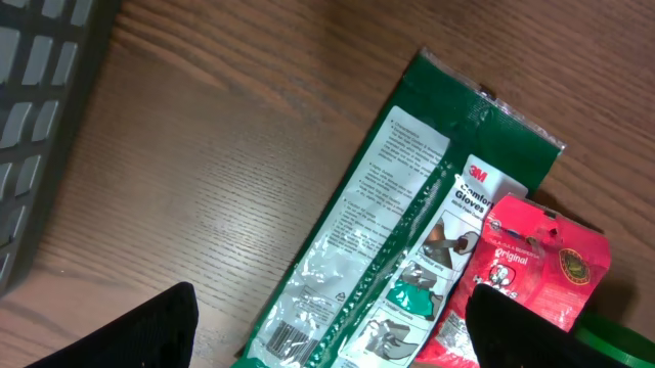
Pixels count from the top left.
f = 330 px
Where the red snack bag at (539, 259) is the reference, is the barcode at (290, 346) right or left of it in the photo?
[A] left [B] right
A
Quick one: in the image, is the packet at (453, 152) right of the barcode or left of it?
[A] left [B] right
B
The red snack bag at (539, 259) stays where it is. Does the barcode need to move up or down in the image to get there?
[A] up [B] down
A
Picture-wise, does getting the packet to the red snack bag at (539, 259) require moving it down or up?
[A] up [B] down
B
Does pushing the gripper 10 in ahead make its fingertips overshoot the packet?
[A] No [B] Yes
B
